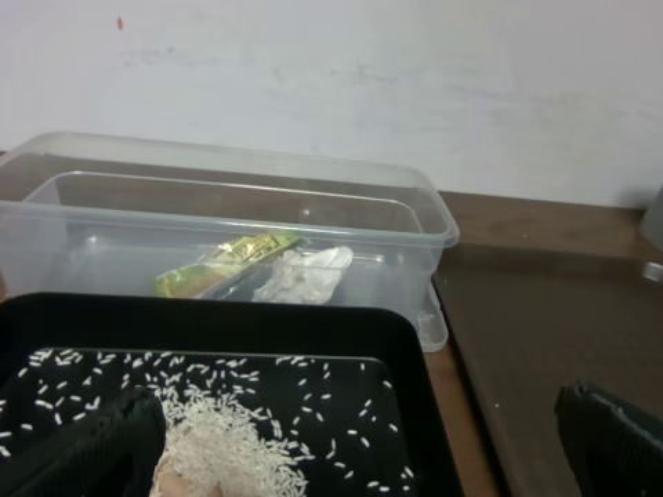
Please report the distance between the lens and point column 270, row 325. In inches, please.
12.6
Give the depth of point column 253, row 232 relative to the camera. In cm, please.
28.5
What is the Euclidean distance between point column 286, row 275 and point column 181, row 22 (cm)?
37.1
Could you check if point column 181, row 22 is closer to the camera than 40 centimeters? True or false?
False.
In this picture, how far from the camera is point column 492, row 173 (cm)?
62.9
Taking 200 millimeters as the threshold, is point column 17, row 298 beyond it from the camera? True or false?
True.
